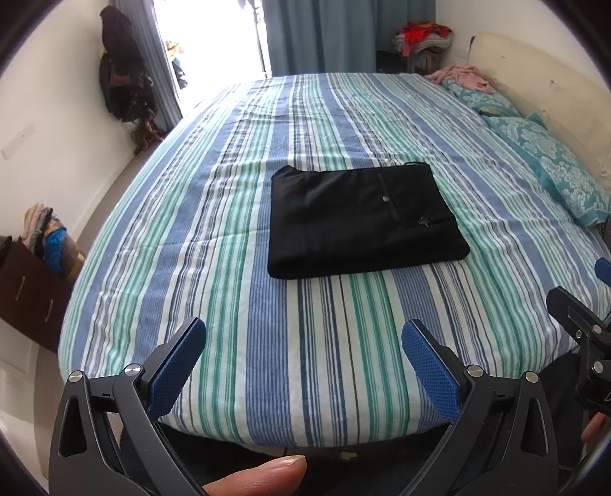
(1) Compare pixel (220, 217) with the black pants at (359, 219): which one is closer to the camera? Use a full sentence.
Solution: Between the black pants at (359, 219) and pixel (220, 217), the nearer to the camera turns out to be the black pants at (359, 219).
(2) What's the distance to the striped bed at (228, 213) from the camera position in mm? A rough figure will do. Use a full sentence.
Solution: The distance from the camera to the striped bed at (228, 213) is 444 millimeters.
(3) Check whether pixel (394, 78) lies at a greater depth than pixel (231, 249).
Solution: yes
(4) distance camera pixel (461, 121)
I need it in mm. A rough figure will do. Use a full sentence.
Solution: The distance from the camera to pixel (461, 121) comes out to 712 millimeters.
